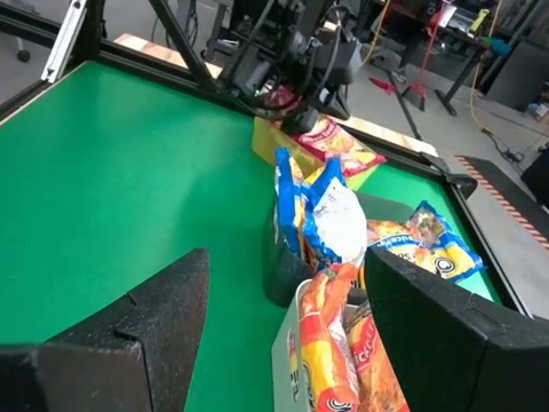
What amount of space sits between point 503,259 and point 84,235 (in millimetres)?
2503

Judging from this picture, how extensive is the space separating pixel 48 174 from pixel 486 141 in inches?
168.17

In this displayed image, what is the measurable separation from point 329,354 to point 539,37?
5435 millimetres

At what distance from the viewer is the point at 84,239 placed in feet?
1.208

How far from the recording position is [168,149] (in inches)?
20.95

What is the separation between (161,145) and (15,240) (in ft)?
0.790

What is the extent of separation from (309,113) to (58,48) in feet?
1.314

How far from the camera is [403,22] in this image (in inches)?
148.13

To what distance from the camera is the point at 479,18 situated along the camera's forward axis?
3.710 meters

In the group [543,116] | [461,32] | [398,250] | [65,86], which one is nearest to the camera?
[398,250]

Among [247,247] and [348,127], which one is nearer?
[247,247]

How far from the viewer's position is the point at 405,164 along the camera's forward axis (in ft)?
2.458

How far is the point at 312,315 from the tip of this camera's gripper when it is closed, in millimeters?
158

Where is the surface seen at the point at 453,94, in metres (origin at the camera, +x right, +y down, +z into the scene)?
(2.085, -1.302, 4.420)

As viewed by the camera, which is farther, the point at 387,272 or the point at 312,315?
the point at 312,315

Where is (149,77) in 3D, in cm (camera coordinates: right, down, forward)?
(-22.6, -23.2, 66.5)

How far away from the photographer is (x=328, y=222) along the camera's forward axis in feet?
1.193

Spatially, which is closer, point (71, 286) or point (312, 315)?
point (312, 315)

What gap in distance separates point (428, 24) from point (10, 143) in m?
4.007

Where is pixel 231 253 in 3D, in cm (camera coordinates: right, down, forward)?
(-4.9, 5.4, 42.6)

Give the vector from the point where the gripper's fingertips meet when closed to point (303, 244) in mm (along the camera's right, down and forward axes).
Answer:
(20, 16, 232)

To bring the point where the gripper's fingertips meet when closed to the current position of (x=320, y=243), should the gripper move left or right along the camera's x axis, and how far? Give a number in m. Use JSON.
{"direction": "right", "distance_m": 0.034}

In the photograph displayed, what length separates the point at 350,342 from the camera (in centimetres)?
28.0

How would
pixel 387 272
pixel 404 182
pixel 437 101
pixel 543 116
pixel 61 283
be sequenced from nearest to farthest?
pixel 387 272, pixel 61 283, pixel 404 182, pixel 437 101, pixel 543 116

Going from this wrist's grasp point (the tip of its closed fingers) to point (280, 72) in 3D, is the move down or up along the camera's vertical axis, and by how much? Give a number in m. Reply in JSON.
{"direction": "up", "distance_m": 0.196}

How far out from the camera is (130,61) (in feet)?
2.207

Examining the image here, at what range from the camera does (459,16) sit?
3704 mm
